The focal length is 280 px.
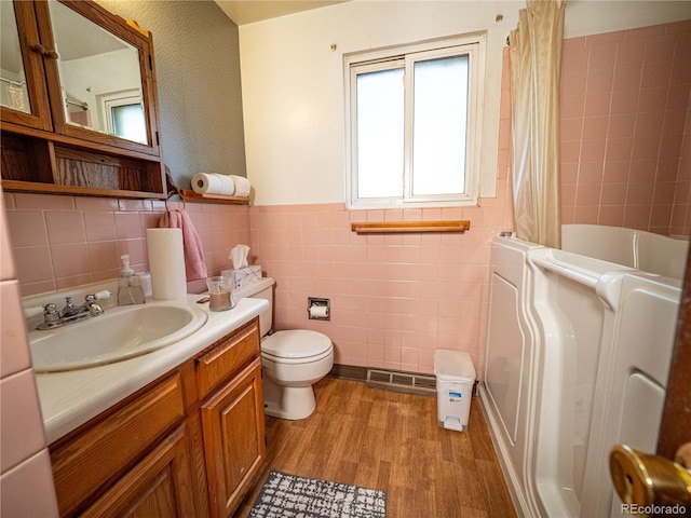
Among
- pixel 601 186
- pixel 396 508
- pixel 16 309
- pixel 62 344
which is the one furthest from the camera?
pixel 601 186

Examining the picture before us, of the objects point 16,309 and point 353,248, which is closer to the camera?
point 16,309

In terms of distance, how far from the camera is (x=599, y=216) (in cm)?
155

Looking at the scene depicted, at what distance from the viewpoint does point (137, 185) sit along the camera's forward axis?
119cm

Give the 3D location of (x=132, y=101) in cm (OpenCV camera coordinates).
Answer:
(-84, -62, 109)

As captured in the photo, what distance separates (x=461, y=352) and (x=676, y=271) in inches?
43.2

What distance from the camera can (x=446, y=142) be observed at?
5.57 feet

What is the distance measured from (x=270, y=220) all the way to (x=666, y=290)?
6.05ft

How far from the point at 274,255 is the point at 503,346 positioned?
4.87ft

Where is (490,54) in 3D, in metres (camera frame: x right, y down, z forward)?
(0.78, -1.10, 1.49)

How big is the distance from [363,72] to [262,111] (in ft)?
2.30

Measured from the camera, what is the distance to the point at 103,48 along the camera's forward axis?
999 millimetres

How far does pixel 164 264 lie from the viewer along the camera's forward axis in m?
1.08

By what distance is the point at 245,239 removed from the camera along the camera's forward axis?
1935mm

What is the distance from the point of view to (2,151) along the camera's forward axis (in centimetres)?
79

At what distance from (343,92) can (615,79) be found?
4.73 ft

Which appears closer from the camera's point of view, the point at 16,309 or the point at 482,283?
the point at 16,309

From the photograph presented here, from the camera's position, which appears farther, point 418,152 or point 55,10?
point 418,152

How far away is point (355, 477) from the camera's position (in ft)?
4.03

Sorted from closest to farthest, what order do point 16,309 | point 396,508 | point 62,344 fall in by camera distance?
point 16,309
point 62,344
point 396,508

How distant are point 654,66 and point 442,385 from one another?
6.40ft

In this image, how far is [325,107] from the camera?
68.4 inches

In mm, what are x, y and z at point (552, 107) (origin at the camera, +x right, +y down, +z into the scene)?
(954, -700, 1273)
